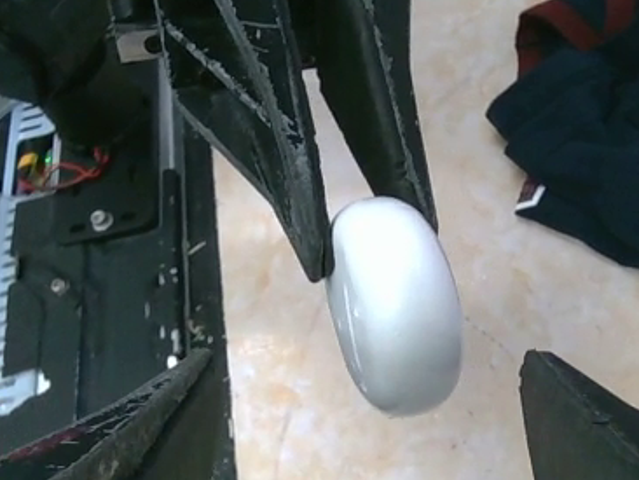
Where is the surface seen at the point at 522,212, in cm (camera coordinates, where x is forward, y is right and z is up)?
(40.0, 12.2, 1.7)

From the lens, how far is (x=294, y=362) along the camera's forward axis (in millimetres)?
398

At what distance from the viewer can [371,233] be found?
0.453 ft

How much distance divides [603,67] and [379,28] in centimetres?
30.1

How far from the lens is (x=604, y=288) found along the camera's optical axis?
1.221 ft

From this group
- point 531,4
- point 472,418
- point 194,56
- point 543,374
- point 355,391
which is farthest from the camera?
point 531,4

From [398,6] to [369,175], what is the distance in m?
0.042

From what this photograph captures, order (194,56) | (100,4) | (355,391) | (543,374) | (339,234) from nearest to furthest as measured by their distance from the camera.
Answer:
(543,374) → (339,234) → (194,56) → (355,391) → (100,4)

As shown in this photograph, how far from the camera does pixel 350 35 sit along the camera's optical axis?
163 mm

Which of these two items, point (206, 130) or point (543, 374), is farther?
point (206, 130)

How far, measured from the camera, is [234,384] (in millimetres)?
400

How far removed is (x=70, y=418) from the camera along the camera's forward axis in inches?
16.05

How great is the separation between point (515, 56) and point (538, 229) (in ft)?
0.459

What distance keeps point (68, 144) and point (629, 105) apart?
367mm

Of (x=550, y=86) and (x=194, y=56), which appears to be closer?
(x=194, y=56)

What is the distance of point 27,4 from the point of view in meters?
0.388

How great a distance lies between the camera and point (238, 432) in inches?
15.17

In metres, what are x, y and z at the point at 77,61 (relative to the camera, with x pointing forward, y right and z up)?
(0.420, -0.140, 0.103)

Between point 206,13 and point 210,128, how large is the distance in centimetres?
2.9

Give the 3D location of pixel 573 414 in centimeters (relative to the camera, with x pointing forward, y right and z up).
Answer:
(10.4, 4.0, -2.8)

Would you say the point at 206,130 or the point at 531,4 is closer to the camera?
the point at 206,130

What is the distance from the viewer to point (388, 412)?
5.63 inches

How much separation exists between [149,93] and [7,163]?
0.119 m
